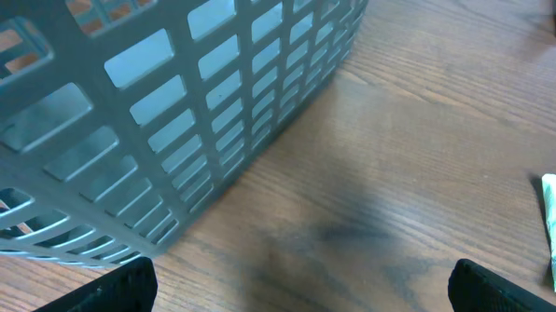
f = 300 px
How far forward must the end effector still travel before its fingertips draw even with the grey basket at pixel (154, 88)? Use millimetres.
52 millimetres
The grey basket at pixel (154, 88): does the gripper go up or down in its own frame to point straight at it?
up
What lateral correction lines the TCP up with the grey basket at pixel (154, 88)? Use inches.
left: 2.3 inches
